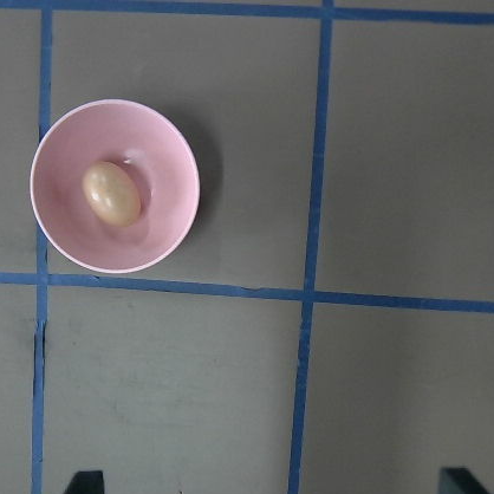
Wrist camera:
If you could just squeeze the egg at (110, 192) through an opening, would the pink bowl at (123, 132) make it through that same opening?
Answer:
No
If the egg at (110, 192) were set centered on the pink bowl at (123, 132), would some of the pink bowl at (123, 132) still show around it when seen from above?
Answer:
Yes
To move the egg at (110, 192) off the picture by the shortest route, should it be slid left or right?
Answer:
Left
Turning the picture 90 degrees clockwise into portrait, which half would hold the egg at (110, 192), the bottom or top?
Answer:
Top
Where should a highlight box go to cover the pink bowl at (123, 132), right or left?
Answer:
Left
